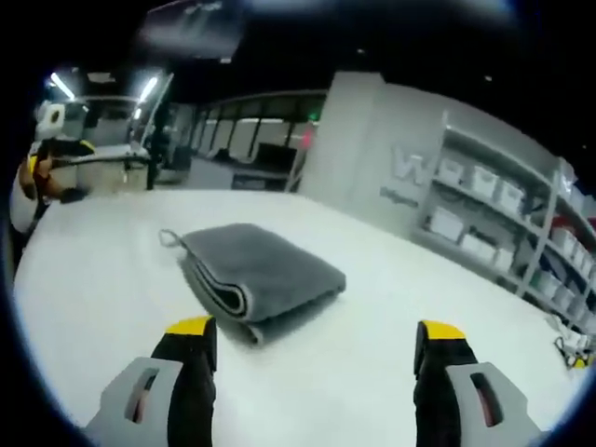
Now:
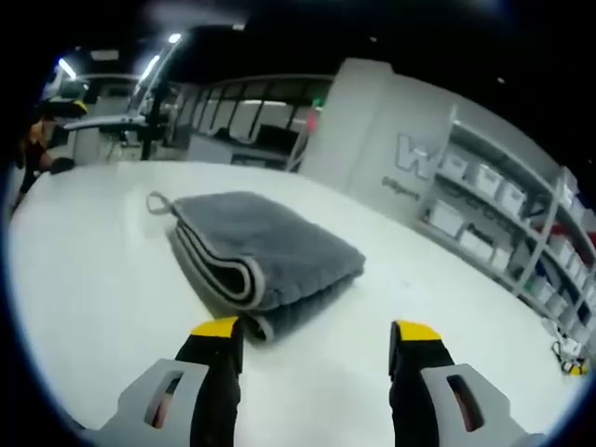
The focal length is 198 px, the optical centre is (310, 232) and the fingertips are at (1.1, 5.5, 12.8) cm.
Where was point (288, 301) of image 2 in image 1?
[274, 314]
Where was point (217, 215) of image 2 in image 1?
[218, 247]
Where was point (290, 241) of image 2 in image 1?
[278, 266]
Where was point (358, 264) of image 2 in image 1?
[340, 282]
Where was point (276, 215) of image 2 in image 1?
[267, 245]
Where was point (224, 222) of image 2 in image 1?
[224, 252]
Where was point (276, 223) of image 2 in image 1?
[267, 252]
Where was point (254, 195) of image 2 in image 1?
[251, 226]
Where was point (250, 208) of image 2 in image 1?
[245, 239]
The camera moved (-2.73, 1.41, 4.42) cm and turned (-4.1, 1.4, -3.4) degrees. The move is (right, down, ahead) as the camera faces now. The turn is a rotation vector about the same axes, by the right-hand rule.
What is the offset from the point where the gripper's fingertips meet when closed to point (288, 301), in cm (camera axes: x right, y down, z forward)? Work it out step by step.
Match in image 1: (274, 314)
Lens distortion: too large to triangulate
Depth by eye ~ 12.6 cm
Right of the camera ~ -1.5 cm
Down from the camera ~ 4.6 cm
Offset = (right, down, depth) - fingertips = (-1.5, 4.6, 12.6) - (1.1, 5.5, 12.8) = (-2.6, -0.9, -0.2) cm
If I closed now, would that point be between the fingertips? maybe
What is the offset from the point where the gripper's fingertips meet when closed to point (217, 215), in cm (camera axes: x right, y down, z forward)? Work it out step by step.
Match in image 1: (218, 247)
Lens distortion: too large to triangulate
Depth by eye ~ 18.4 cm
Right of the camera ~ -9.4 cm
Down from the camera ~ -1.7 cm
Offset = (right, down, depth) - fingertips = (-9.4, -1.7, 18.4) - (1.1, 5.5, 12.8) = (-10.5, -7.2, 5.6) cm
If I closed now, would that point be between the fingertips? no
